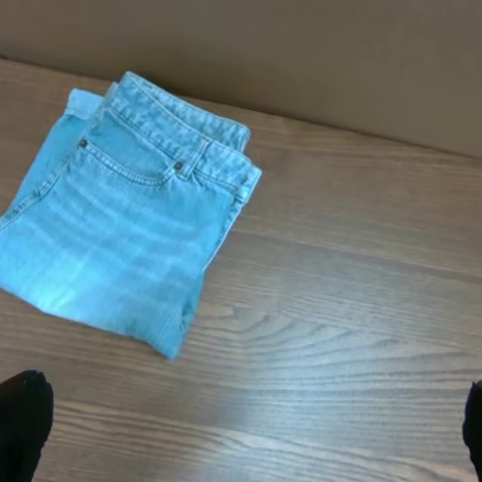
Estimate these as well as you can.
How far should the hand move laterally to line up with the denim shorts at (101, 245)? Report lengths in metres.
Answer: left 0.167 m
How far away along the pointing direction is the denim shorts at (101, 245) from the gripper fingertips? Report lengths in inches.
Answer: 13.1 in
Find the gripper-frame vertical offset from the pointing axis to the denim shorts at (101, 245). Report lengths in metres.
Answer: down 0.130 m
